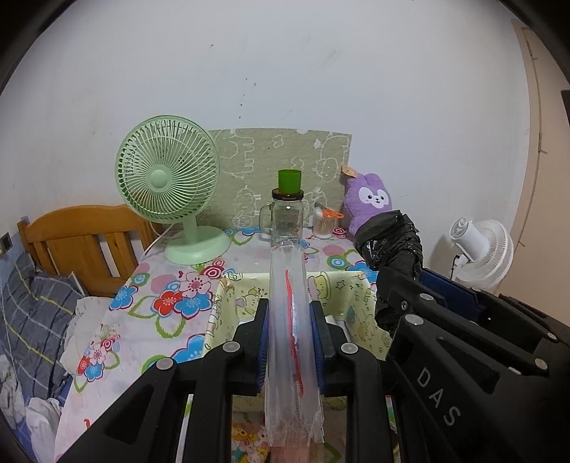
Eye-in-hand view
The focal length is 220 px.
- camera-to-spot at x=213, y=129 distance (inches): 19
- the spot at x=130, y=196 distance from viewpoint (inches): 13
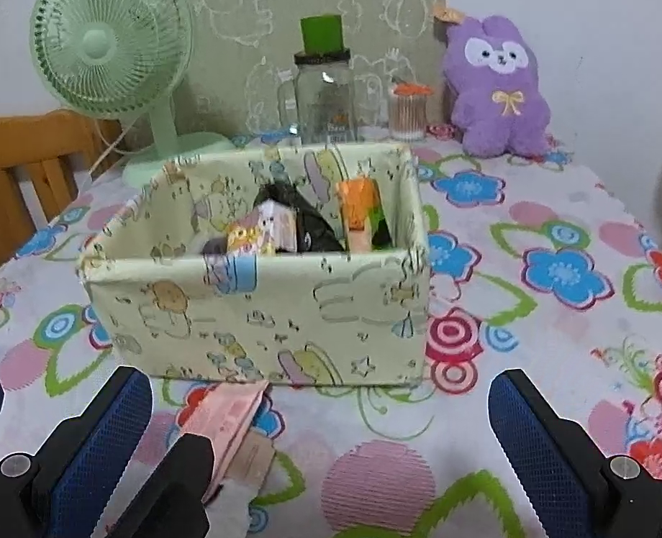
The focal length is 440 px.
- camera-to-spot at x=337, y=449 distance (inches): 9
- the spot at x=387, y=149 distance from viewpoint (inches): 13
